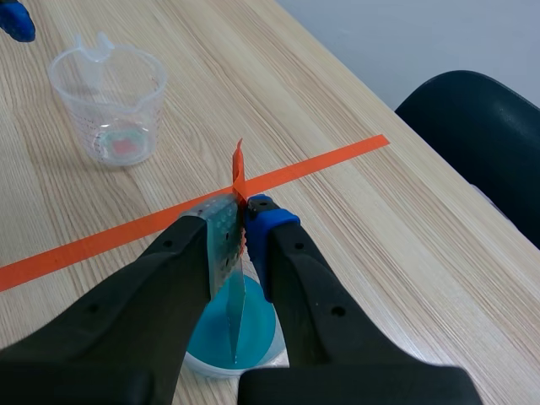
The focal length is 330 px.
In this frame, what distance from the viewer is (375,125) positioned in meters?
0.48

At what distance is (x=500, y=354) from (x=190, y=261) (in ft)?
1.18

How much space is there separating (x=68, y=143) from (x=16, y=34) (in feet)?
0.62

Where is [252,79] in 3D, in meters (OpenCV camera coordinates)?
(-0.033, -0.175, 0.477)

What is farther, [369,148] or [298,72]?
[298,72]

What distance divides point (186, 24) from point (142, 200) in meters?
0.34

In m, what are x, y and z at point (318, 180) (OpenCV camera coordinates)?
(0.051, -0.023, 0.392)

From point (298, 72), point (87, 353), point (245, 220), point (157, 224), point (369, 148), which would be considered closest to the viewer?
point (87, 353)

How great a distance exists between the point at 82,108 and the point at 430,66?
97.8 cm

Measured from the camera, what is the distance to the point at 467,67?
0.96 m

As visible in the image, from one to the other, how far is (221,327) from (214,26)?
479 mm

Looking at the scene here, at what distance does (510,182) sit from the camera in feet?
1.60

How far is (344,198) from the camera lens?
386 mm

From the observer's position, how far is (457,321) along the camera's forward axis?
32.8 centimetres

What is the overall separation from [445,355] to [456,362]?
1.2 cm

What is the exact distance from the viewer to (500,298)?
1.175 feet

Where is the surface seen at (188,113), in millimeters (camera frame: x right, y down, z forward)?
(-106, -107, 405)

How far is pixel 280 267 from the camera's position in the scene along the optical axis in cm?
9.2

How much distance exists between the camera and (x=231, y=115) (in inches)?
16.61

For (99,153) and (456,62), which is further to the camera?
(456,62)

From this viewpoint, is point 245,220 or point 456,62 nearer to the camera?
point 245,220

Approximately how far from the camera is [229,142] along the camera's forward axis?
1.290 feet

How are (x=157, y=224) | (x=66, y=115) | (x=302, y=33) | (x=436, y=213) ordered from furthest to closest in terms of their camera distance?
(x=302, y=33) > (x=436, y=213) > (x=66, y=115) > (x=157, y=224)
